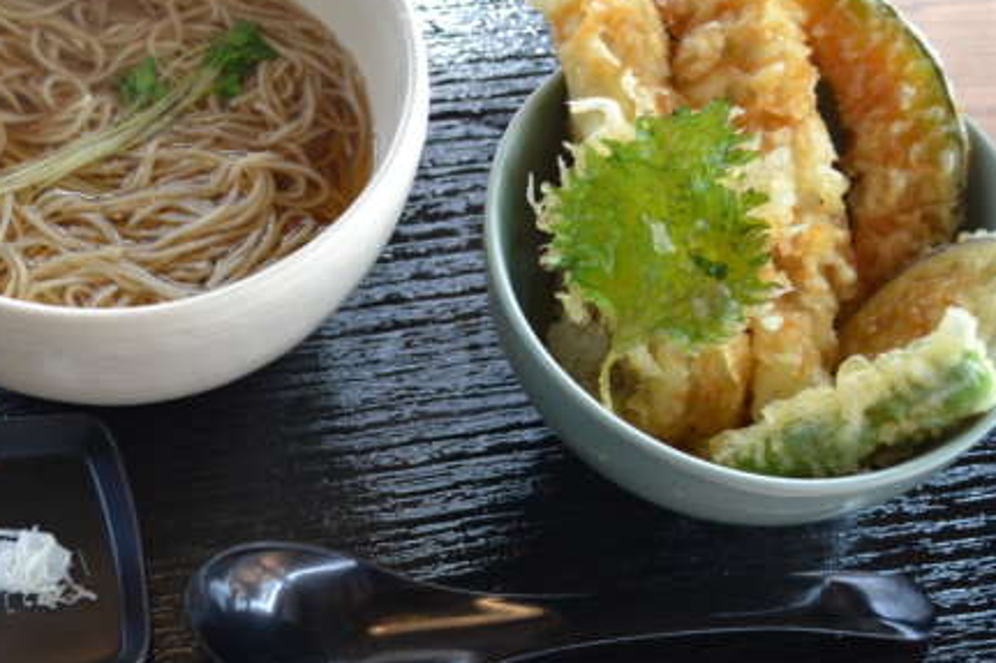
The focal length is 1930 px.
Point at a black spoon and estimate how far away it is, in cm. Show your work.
Location: (467, 631)
Edge pixels: (197, 631), (932, 611)
Size in the image = √((932 - 197)² + (631 - 611)²) = 735 px
True size ≈ 17.8 cm
Depth = focal length · true size / size in the image = 1930 · 17.8 / 735 = 46.7 cm
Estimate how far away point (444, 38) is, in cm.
58.6
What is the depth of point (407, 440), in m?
0.508
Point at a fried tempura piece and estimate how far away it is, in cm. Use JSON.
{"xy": [777, 109], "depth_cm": 48.2}
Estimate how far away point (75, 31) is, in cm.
53.8
